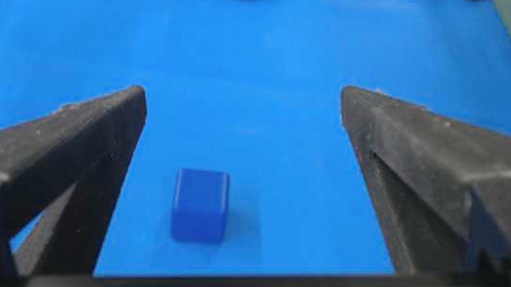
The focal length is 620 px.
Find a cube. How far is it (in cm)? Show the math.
Pixel: (201, 204)
Edge pixels: (197, 243), (203, 170)
Apparent span = sqrt((203 - 197)^2 + (243 - 170)^2) = 73 px
True span ≈ 5.3 cm
Depth = focal length * true span / apparent span = 620 * 5.3 / 73 = 45.0 cm
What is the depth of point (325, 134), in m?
0.575
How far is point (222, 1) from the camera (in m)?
0.731
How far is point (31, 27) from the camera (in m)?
0.632
